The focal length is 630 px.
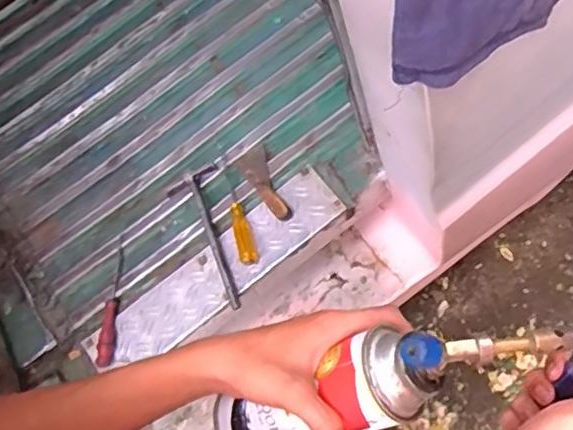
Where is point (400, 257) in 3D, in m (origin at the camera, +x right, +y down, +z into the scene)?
(0.208, 0.077, 1.139)

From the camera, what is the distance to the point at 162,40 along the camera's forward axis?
47.47 inches

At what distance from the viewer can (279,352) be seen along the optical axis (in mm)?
432

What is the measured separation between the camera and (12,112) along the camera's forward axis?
1226 mm

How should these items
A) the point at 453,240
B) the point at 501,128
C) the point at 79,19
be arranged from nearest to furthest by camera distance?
the point at 501,128, the point at 453,240, the point at 79,19

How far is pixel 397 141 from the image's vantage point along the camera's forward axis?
789mm

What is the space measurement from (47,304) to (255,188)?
391 millimetres

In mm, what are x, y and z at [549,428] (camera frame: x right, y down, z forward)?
(168, 136, 395)

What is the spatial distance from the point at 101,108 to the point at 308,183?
1.418ft

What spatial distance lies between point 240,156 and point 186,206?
0.124 metres

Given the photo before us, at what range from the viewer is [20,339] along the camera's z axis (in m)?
1.034

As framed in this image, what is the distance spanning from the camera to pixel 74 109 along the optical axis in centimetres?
119.3

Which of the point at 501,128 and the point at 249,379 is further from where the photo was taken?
the point at 501,128

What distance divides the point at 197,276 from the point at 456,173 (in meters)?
0.450

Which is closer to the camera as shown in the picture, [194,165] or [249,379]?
[249,379]

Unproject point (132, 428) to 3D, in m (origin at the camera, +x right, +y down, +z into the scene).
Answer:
(-0.110, 0.153, 0.458)

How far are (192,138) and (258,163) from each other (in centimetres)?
13.8

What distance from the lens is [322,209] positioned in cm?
100.5

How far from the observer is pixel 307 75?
1105 millimetres

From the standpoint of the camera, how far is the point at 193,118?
113.0cm

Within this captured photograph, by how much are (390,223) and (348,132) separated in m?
0.209

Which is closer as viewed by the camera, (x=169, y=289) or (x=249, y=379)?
(x=249, y=379)

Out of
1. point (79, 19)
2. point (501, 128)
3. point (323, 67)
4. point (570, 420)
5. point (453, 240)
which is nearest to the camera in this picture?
point (570, 420)
